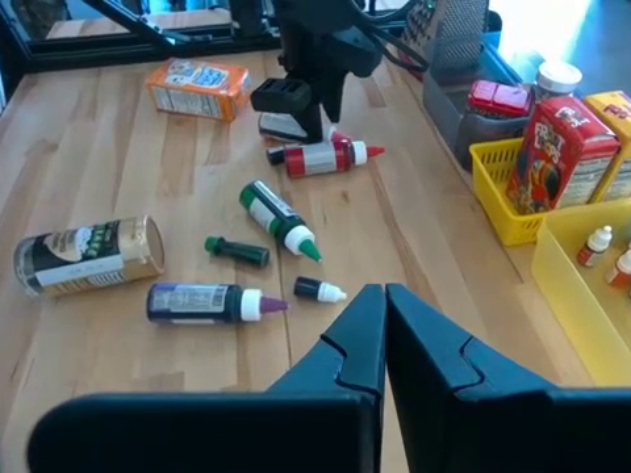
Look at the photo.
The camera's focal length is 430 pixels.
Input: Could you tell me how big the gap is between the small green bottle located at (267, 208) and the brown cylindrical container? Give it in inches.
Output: 3.3
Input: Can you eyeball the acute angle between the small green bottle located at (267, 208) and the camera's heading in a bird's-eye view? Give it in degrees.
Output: 35
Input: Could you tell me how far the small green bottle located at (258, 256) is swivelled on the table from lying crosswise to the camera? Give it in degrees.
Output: 22
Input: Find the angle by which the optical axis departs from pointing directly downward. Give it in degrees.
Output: 40
